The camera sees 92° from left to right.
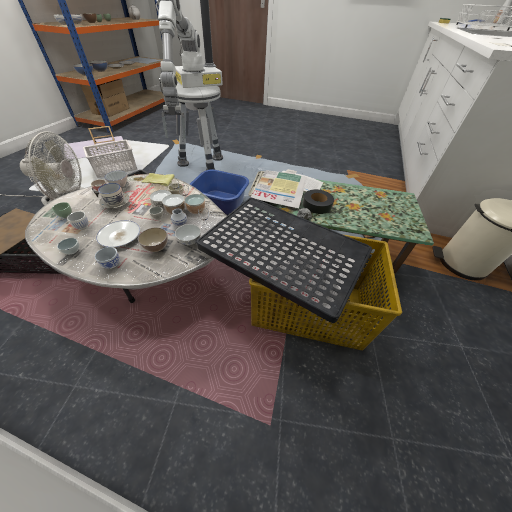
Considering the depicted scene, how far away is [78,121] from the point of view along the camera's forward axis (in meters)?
2.563

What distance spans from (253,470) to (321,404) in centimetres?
31.0

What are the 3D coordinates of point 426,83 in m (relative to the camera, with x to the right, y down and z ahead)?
(1.288, -1.303, 1.868)

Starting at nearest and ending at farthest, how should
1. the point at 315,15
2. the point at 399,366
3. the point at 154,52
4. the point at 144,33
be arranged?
the point at 399,366
the point at 315,15
the point at 144,33
the point at 154,52

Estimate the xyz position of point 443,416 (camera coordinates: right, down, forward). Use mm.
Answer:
(681, 583, 898)

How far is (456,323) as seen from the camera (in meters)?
1.162

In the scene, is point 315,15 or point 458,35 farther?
point 315,15

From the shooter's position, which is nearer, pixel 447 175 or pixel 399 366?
pixel 399 366

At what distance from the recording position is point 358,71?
2809 millimetres

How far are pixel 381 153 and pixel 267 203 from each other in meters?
1.855

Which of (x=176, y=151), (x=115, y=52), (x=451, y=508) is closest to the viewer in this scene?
(x=451, y=508)

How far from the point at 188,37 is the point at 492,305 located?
2176 mm

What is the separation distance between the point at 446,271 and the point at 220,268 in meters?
1.262

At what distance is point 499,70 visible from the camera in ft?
3.384

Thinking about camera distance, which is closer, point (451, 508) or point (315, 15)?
point (451, 508)

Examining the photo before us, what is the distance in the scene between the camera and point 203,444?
2.683 feet

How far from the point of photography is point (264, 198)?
1.207m

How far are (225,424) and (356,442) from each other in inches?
17.67

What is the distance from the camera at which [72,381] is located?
0.934 metres

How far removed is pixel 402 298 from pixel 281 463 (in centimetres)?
92.0

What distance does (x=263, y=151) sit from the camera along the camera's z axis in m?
2.364

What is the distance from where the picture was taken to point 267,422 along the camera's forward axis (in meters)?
0.866

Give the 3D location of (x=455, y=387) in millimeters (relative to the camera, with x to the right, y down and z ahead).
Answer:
(781, 515, 968)
